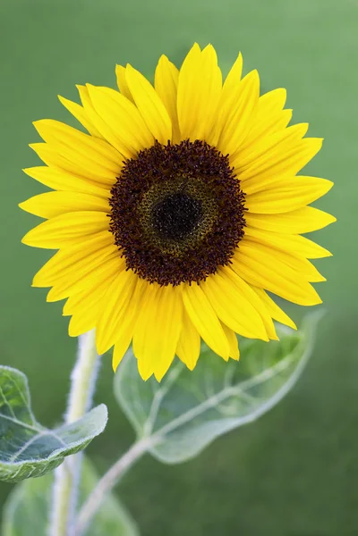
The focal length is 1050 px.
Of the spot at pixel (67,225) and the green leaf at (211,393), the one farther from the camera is the green leaf at (211,393).
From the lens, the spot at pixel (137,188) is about 457mm away.
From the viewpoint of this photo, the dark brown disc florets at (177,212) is 474mm away.
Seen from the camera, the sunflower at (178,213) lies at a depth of 474mm.
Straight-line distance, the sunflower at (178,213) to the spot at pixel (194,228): 10mm.
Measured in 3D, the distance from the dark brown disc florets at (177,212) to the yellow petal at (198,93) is 62mm.
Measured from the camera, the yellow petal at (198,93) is 435mm away.
